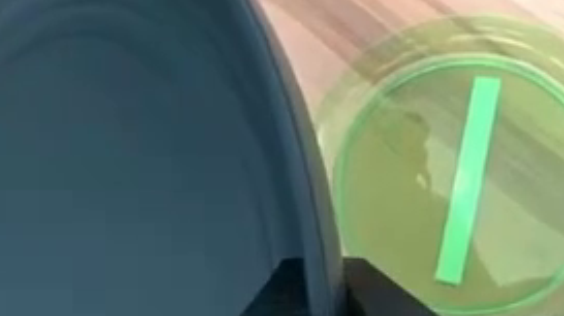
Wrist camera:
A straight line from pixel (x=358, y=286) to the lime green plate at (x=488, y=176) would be 9.2 inches long.
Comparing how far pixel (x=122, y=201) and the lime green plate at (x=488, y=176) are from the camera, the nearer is pixel (x=122, y=201).
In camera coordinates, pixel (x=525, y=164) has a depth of 12.1 inches.
